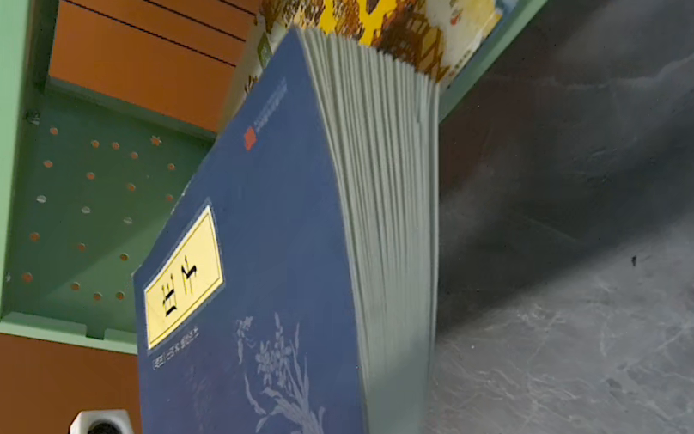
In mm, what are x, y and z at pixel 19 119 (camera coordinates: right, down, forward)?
(-127, -34, 222)

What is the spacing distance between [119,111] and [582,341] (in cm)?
38.1

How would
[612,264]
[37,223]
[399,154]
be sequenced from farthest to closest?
[37,223], [612,264], [399,154]

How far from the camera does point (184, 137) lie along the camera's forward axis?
49.9cm

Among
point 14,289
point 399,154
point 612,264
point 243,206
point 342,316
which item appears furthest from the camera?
point 14,289

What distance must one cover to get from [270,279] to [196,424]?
83mm

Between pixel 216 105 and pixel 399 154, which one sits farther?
pixel 216 105

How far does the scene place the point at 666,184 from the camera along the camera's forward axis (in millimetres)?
284

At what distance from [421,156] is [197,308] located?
0.113 meters

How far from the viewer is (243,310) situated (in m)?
0.195

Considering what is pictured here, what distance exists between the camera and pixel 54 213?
399mm

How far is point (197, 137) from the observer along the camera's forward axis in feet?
1.660

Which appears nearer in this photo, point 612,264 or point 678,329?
point 678,329

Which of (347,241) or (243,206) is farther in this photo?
(243,206)

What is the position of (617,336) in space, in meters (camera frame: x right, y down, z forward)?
(0.127, 0.055, 0.282)

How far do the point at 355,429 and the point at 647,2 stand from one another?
280 millimetres

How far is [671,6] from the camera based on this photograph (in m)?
0.310

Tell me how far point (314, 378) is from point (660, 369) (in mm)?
183

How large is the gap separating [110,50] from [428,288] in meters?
0.640

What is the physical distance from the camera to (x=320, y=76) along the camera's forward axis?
0.551 ft

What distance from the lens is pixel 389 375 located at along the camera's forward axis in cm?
13.8

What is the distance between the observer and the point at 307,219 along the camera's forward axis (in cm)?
16.6

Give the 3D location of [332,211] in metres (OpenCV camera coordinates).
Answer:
(-0.004, 0.000, 0.156)
